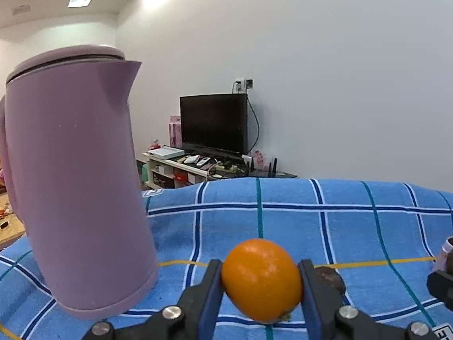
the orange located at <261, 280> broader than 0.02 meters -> Yes.
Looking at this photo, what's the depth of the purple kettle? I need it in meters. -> Relative to the camera, the purple kettle sits at a depth of 0.123 meters.
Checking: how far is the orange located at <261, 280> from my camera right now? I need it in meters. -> The image puts the orange located at <261, 280> at a depth of 0.096 meters.
